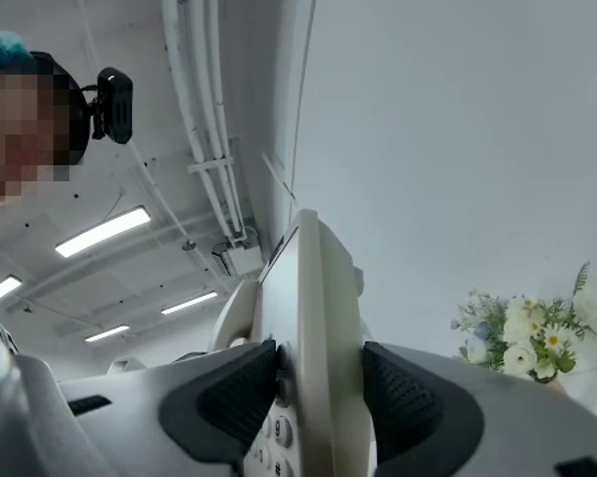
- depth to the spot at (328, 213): 105.4cm
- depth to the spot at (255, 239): 342.3cm
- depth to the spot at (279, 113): 126.0cm
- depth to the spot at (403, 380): 5.8cm
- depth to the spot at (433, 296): 53.4cm
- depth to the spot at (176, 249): 347.1cm
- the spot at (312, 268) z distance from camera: 9.8cm
